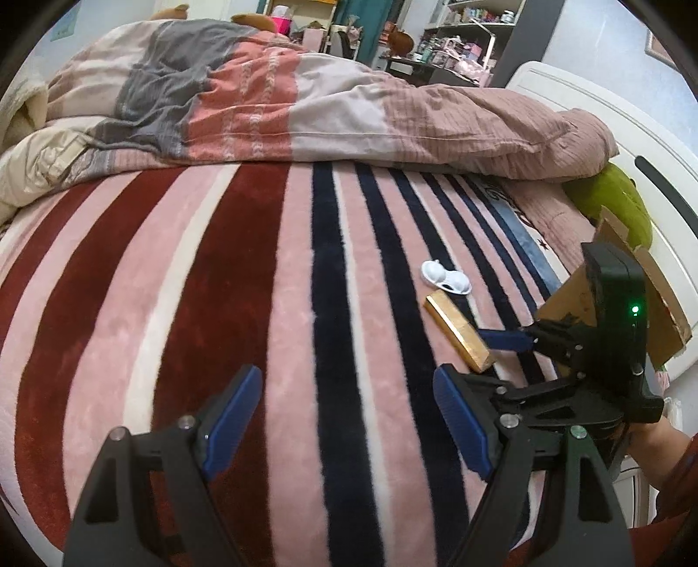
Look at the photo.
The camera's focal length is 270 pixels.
Is the surface at x=382, y=476 more remote from the camera than the surface at x=544, y=380?
A. No
B. Yes
=> A.
From the camera, how far is the surface at x=501, y=301?
A. 28 centimetres
B. 8 centimetres
C. 15 centimetres
=> A.
What's the depth to the surface at x=131, y=352?
A. 27 centimetres
B. 7 centimetres
C. 14 centimetres
D. 3 centimetres
=> C.
I need to know if the surface at x=246, y=435 is closer than 24 centimetres to the camera.
A. Yes
B. No
=> A.
What's the length of the vector from the surface at x=382, y=476 to the surface at x=544, y=380?
A. 21 centimetres
B. 12 centimetres
C. 3 centimetres
D. 6 centimetres
=> A.
Please estimate how far the surface at x=246, y=435 lies from the surface at x=311, y=466.
A. 4 centimetres
B. 7 centimetres
=> A.
what is distance between the surface at x=131, y=352 and the surface at x=501, y=301
A. 37 centimetres
B. 69 centimetres
=> A.
